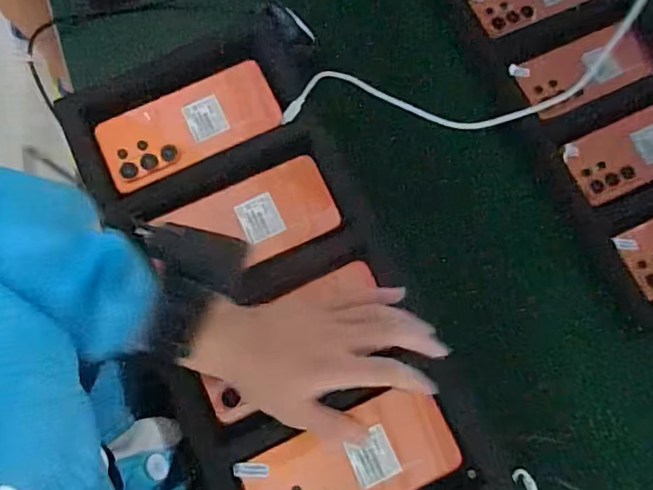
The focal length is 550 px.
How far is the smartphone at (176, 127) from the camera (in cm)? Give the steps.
Edge pixels: (105, 163), (270, 88)
Real size across the line of sight ≈ 17.3 cm
Size in the image = sqrt((270 - 105)^2 + (163 - 88)^2) = 181 px
Distance = focal length * real size / size in the image = 550 * 17.3 / 181 = 52.6 cm
